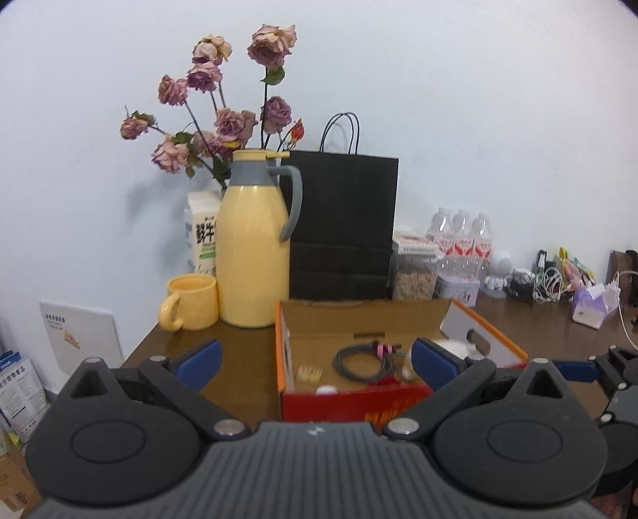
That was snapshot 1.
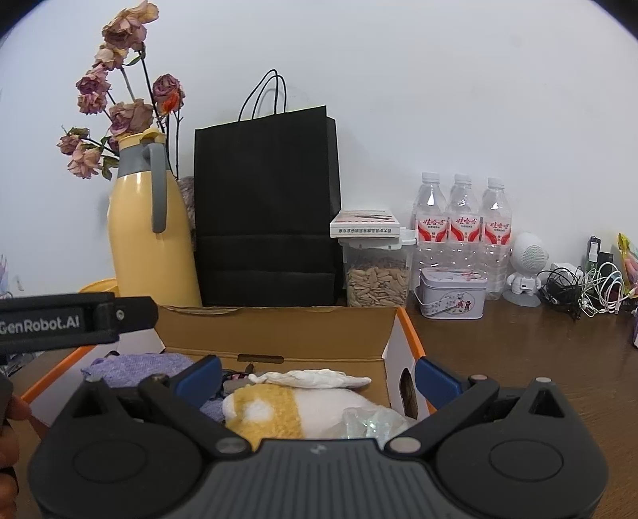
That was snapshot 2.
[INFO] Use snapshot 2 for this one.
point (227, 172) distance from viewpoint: 18.2 inches
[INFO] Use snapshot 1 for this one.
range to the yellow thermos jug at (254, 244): 19.3 inches
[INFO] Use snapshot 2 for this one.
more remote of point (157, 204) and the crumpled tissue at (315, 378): point (157, 204)
